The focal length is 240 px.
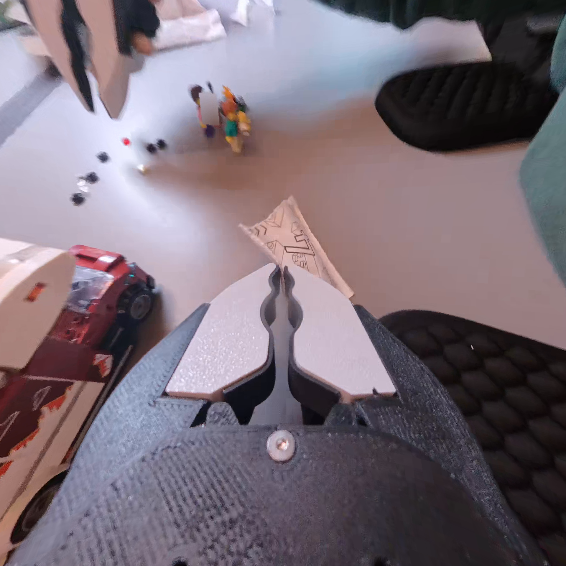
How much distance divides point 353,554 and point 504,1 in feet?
1.382

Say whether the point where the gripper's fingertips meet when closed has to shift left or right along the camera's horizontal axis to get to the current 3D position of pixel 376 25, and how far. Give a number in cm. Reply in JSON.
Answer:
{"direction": "right", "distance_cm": 14.8}

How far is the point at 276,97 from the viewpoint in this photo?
11.56 inches

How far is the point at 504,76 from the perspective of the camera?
0.875 ft

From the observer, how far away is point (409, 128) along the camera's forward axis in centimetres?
24.3

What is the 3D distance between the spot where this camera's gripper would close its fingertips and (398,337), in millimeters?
82

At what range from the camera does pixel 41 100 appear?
298mm

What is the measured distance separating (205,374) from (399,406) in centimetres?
5.3

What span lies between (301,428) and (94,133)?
1.195ft

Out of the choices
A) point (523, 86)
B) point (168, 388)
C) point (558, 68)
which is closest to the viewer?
point (168, 388)

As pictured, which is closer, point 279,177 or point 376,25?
point 279,177

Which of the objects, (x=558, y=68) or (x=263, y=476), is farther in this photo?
(x=558, y=68)

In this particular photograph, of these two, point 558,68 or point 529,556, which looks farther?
point 558,68

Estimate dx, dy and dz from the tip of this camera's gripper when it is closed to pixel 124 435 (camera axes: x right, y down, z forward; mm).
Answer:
(-36, 44, -90)

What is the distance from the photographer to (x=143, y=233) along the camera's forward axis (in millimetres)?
205

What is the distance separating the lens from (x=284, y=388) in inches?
5.88

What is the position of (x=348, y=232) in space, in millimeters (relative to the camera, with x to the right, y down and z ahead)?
(55, -43, 202)

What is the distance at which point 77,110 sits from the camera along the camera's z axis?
28.8cm

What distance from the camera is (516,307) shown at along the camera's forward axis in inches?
6.69

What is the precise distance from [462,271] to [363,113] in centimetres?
21.4

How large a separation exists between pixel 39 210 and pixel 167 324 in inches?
6.95

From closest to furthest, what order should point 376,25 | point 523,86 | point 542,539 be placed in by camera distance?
point 542,539, point 523,86, point 376,25

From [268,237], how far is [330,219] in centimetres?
8.3

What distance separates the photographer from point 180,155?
249 mm

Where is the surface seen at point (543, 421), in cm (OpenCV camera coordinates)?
(13.4, 7.1, 12.2)

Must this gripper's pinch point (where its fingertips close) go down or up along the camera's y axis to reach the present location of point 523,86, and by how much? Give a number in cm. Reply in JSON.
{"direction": "up", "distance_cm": 20.3}

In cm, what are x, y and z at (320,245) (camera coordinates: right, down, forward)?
(3.1, -3.1, 19.4)
